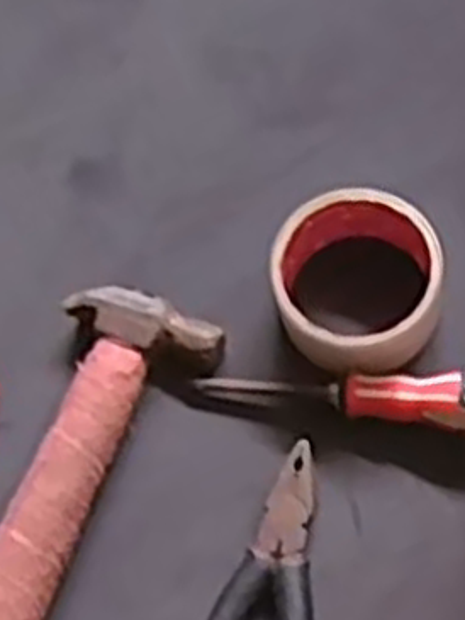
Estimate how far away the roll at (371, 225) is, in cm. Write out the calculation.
Opposite edges: (355, 188), (355, 374)
Actual size ≈ 9.7 cm
Apparent size = 374 - 188 = 186 px
Focal length ≈ 1160 px
Distance = focal length · actual size / apparent size = 1160 · 9.7 / 186 = 60.5 cm
